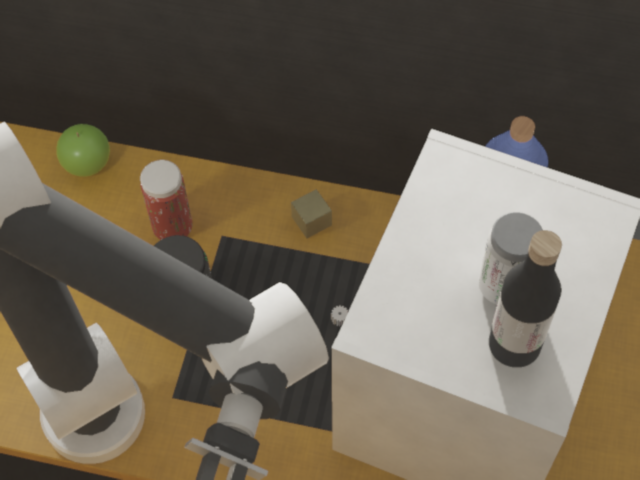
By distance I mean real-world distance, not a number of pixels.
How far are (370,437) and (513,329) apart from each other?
35.8cm

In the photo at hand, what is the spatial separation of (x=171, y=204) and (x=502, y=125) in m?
0.673

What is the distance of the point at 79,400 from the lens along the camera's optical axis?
1.498 m

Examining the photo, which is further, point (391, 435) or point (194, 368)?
point (194, 368)

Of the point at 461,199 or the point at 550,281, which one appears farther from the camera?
the point at 461,199

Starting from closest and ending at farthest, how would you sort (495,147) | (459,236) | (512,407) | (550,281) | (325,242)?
(550,281) < (512,407) < (459,236) < (495,147) < (325,242)

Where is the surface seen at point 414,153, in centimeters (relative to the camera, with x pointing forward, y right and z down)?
(221.3, 17.8, -16.3)

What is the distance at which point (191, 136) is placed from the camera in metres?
2.337

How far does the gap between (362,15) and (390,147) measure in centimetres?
36.8

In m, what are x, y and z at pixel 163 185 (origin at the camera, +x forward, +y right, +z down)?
(1.676, -0.223, -0.078)

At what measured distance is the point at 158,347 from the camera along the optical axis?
67.30 inches

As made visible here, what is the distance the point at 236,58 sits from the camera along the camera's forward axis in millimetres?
2081

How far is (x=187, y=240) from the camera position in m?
1.654

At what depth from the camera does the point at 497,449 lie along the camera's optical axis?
138.4 centimetres

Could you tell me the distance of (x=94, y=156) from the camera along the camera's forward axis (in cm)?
180.4

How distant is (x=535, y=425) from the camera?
128.2cm

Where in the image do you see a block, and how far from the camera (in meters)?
(311, 213), 1.765 meters

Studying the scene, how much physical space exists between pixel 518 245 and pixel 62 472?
142.7 centimetres

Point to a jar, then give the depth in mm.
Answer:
[166,199], 1685 mm
